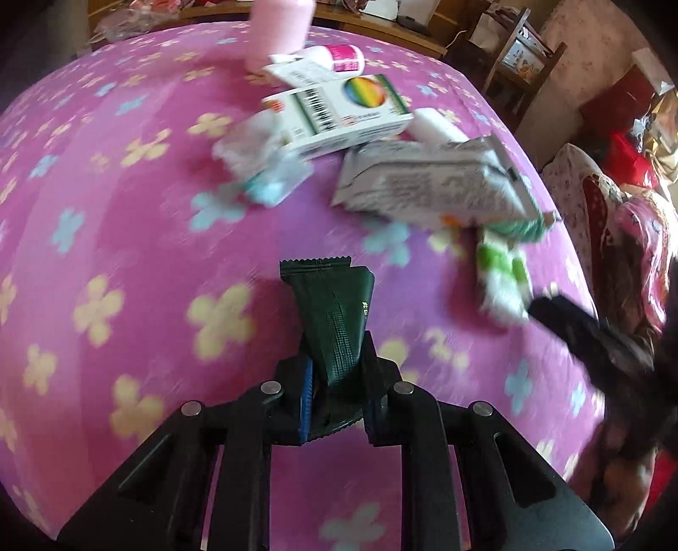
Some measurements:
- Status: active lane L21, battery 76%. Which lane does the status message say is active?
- The active lane is L21.
- Distance, the magenta label at pixel column 339, row 57 to the rainbow disc at pixel column 365, row 92 in centimeters? Roughly is fine. Format: JSON
- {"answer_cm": 11}
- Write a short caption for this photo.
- A black gripper closes on a dark green packet above a flowered tablecloth.
- which is nearer, the magenta label at pixel column 339, row 57 or the rainbow disc at pixel column 365, row 92
Format: JSON
- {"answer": "rainbow disc"}
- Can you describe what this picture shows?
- A wrist-level view shows a black two-fingered gripper around a dark green packet over a table with a pink-purple flowered cloth, with a white box, wrappers and a small bottle further back and a second dark device blurred at the right.
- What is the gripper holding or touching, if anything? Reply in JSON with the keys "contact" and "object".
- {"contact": true, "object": "dark green packet"}
- What's the 3D distance the spot at column 374, row 266 to the pink flowered tablecloth at pixel column 127, row 237 in centimeters? Roughly is fine. Format: JSON
- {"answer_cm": 16}
